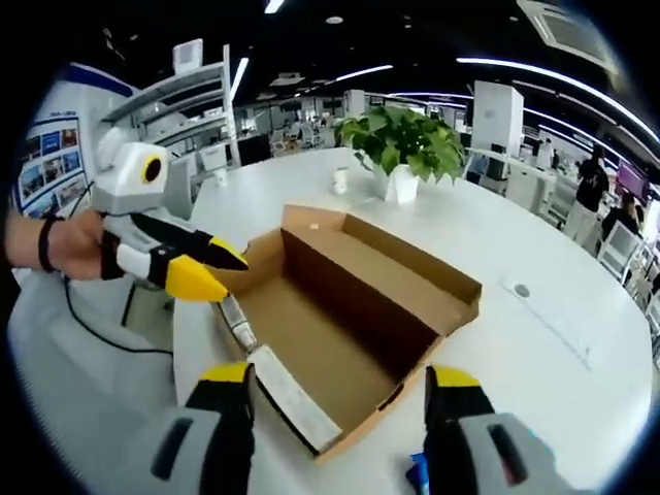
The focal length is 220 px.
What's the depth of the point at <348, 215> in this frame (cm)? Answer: 43.9 cm
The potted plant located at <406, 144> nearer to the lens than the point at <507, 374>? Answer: No
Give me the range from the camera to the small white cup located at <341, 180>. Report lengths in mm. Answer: 679 mm
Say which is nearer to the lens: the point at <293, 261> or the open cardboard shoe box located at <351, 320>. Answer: The open cardboard shoe box located at <351, 320>
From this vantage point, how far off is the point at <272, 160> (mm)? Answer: 1364 mm
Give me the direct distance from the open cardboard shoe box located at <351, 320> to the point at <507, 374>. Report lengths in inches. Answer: 9.5 in
